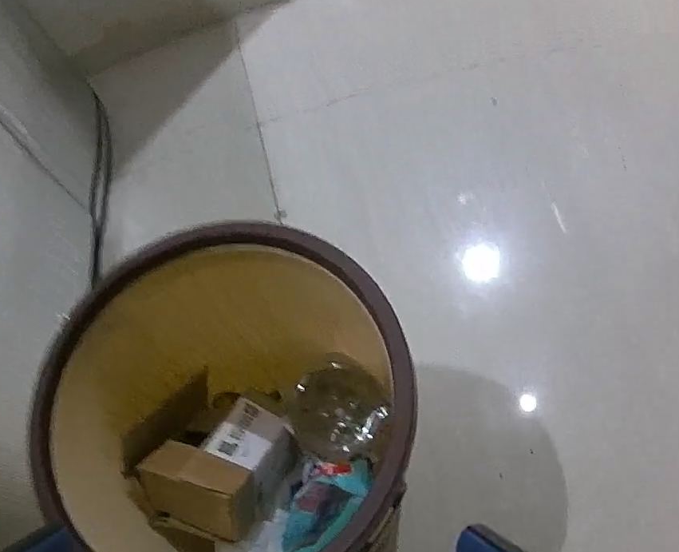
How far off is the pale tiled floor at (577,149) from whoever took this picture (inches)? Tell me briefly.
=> Estimated at 27.3 in.
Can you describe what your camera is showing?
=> I'm looking down into a round bin with a dark rim that holds a cardboard box, a clear plastic item and some colourful packaging.
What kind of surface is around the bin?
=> The bin is on a shiny, pale tiled floor.
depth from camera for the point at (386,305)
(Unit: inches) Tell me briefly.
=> Its depth is about 13.4 in.
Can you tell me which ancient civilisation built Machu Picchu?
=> Machu Picchu was built by the Inca in the fifteenth century.
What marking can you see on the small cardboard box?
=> A white label with black print
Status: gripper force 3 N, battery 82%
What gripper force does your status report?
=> 3 N
